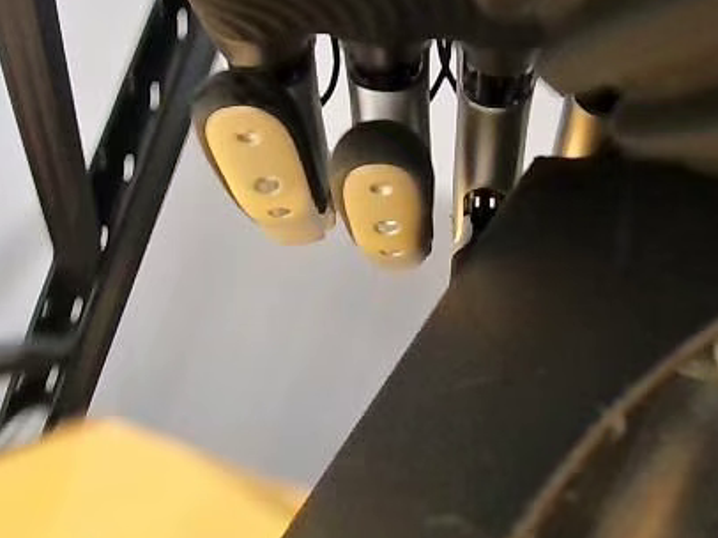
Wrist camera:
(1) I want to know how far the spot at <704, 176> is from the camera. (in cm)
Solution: 6 centimetres.
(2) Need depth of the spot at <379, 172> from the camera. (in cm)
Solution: 11 centimetres.
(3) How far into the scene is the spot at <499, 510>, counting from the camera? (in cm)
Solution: 6 centimetres.
